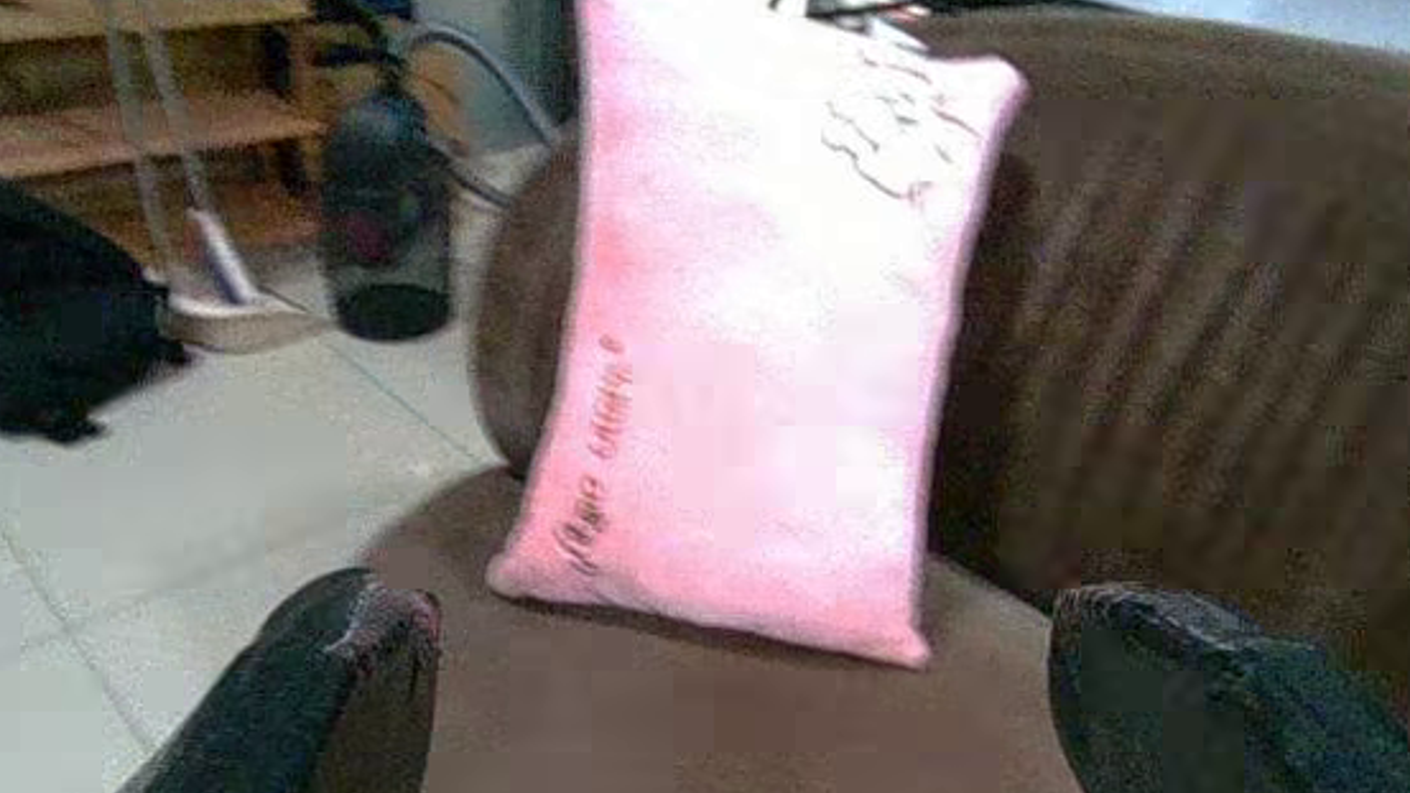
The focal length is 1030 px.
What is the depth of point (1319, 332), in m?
0.57
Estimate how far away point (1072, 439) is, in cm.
66.6
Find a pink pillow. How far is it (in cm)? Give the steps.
Location: (738, 320)
Endpoints: (703, 626), (805, 20)
Size in the image = √((805 - 703)² + (626 - 20)²) = 615 px
Actual size ≈ 36.2 cm
Distance = focal length × actual size / size in the image = 1030 × 36.2 / 615 = 60.6 cm
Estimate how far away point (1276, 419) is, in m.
0.58
